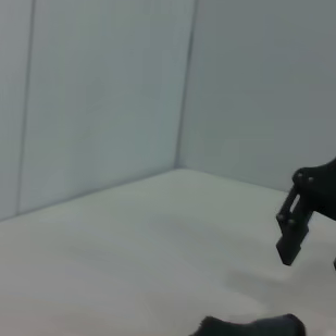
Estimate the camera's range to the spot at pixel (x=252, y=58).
1.019 meters.

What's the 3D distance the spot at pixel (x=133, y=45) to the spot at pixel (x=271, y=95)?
0.248 meters.

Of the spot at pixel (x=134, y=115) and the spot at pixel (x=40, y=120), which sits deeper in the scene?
The spot at pixel (x=134, y=115).

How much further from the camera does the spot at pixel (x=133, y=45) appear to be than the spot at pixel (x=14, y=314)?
0.357 meters.

